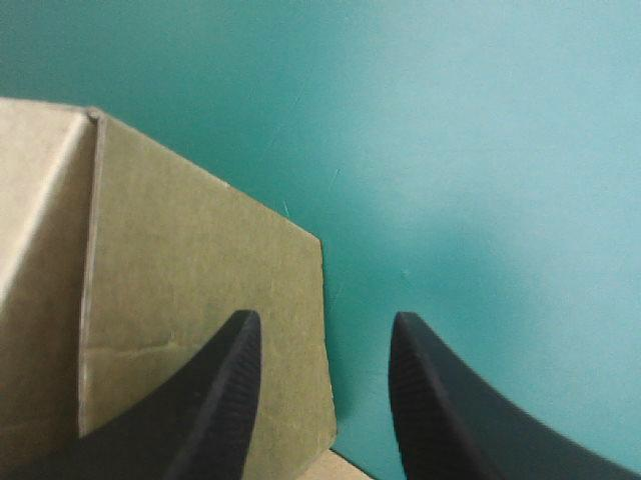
the spot at pixel column 357, row 255 z-depth = 26.6 centimeters
the spot at pixel column 537, row 277 camera depth = 24.2 centimeters
the spot at pixel column 97, row 432 z-depth = 7.0 centimeters
camera range to the spot at pixel column 634, row 59 = 23.3 centimeters
the spot at pixel column 621, row 227 observed depth = 23.3 centimeters
the spot at pixel column 56, row 124 z distance from camera = 8.9 centimeters
